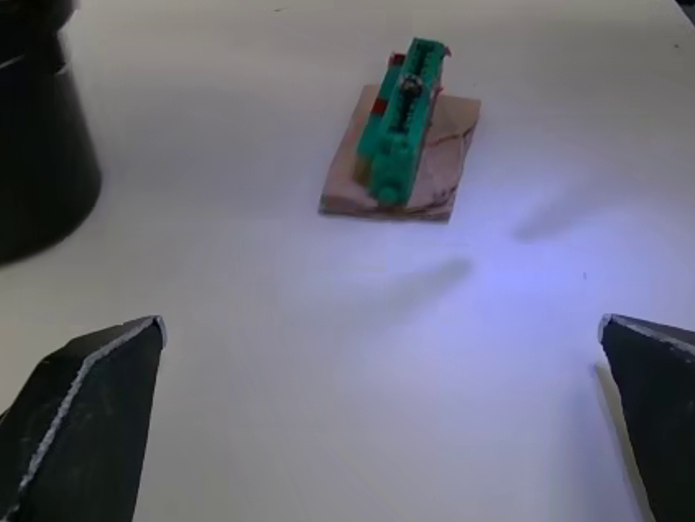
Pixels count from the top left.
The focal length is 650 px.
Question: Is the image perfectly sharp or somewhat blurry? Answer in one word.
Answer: Blurry

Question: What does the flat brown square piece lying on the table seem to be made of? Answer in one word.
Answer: Cardboard

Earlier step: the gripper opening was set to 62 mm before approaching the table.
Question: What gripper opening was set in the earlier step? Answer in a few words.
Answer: 62 mm

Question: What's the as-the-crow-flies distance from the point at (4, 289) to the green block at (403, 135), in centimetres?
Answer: Approximately 8.2 cm.

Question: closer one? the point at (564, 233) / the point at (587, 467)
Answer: The point at (587, 467).

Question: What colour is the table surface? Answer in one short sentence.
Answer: The table surface is white.

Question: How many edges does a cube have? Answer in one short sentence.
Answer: A cube has twelve edges.

